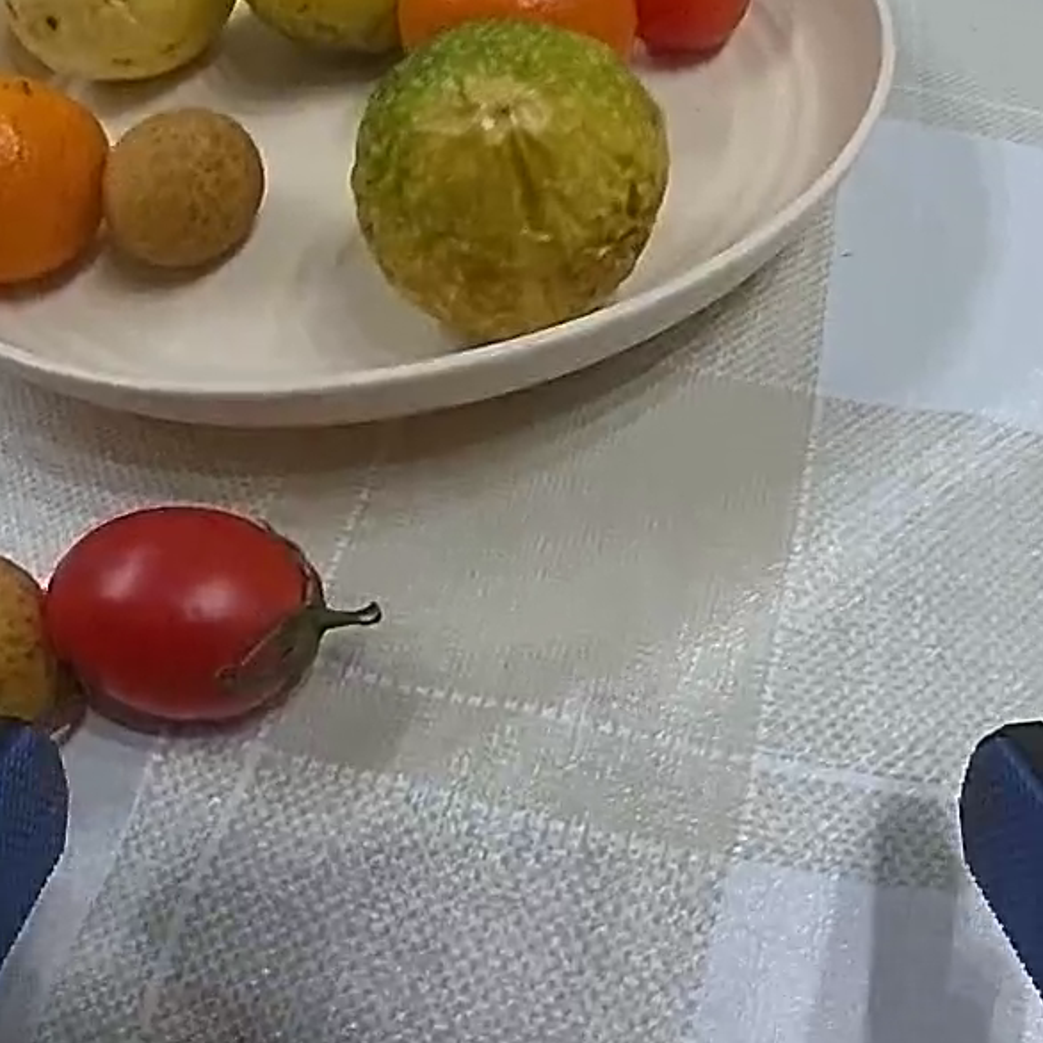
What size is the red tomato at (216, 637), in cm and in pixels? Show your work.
True size: about 3.1 cm
Opposite edges: (118, 518), (271, 704)
Apparent size = sqrt((271 - 118)^2 + (704 - 518)^2) = 241 px
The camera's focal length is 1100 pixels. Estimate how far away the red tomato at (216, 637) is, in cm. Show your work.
Distance = focal length * true size / apparent size = 1100 * 3.1 / 241 = 14.1 cm
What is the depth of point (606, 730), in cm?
13.8
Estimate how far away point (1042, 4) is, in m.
0.243
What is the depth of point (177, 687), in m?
0.131
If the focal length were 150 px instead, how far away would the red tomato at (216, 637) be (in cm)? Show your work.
Distance = focal length * true size / apparent size = 150 * 3.1 / 241 = 1.9 cm
